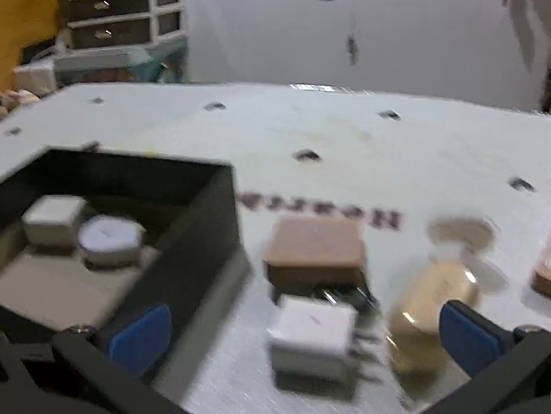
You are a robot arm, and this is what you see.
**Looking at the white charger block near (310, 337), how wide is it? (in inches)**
1.7

